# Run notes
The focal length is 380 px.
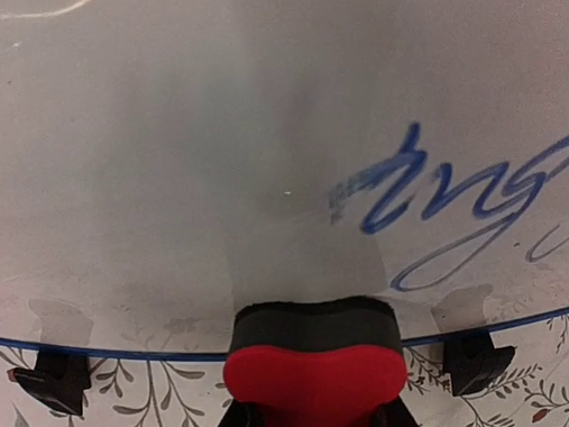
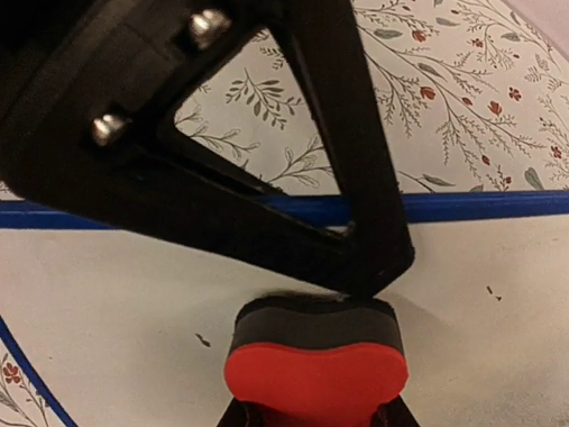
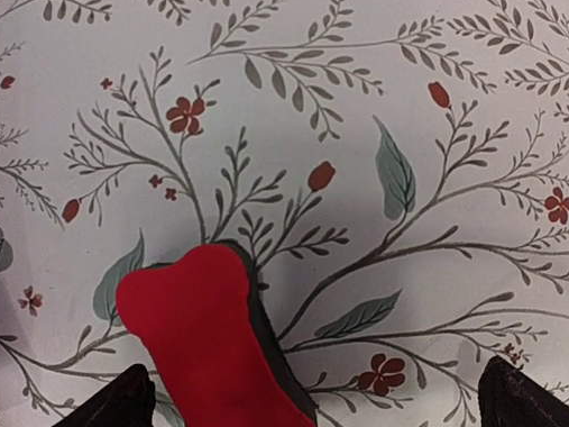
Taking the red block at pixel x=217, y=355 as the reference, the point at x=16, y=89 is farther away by 21 millimeters.
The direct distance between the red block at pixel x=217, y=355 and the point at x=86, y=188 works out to 69 millimeters.
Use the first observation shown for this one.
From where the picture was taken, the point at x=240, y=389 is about 74 millimeters away.
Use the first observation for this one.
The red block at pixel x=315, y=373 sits 71 millimeters from the camera.
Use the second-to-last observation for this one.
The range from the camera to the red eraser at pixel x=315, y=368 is 71 millimeters.
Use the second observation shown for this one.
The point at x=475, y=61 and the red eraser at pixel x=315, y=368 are 376 millimeters apart.
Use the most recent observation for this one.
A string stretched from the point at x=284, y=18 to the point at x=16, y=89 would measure 105 millimeters.
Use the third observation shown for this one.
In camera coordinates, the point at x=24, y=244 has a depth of 116 millimeters.
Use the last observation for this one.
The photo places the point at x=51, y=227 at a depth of 116 millimeters.
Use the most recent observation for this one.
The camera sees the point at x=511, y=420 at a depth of 71 millimeters.
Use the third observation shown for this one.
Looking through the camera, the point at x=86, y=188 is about 117 millimeters away.
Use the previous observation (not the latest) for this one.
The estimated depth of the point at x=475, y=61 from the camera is 337 millimeters.
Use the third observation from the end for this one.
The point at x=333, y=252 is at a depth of 68 millimeters.
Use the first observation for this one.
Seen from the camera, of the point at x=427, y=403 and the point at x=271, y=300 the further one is the point at x=427, y=403.
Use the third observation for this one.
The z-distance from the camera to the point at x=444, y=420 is 116 millimeters.
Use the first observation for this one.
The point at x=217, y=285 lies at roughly 76 millimeters from the camera.
